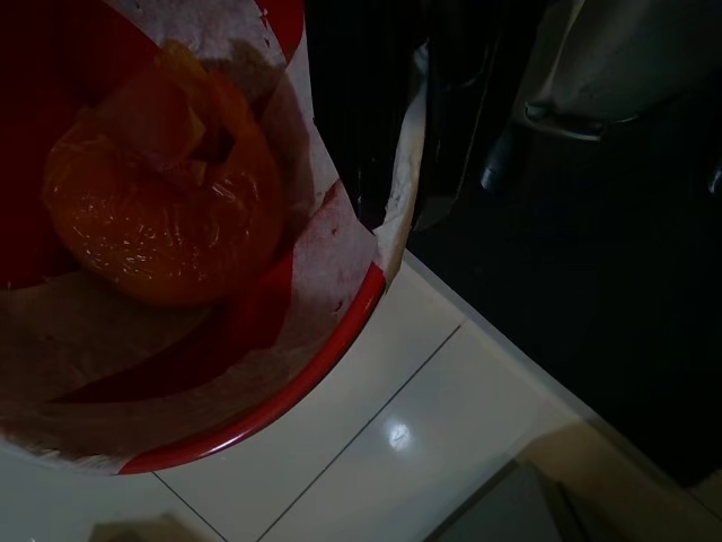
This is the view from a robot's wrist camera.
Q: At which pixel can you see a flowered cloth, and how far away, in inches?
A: I don't see a flowered cloth.
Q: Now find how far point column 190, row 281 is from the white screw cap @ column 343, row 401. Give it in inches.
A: This image doesn't seem to have a white screw cap in it.
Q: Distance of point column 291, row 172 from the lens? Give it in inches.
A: Roughly 7.7 inches from the viewpoint.
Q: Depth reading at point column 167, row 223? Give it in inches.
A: Approximately 6.4 inches.
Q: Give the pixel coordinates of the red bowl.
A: column 272, row 407
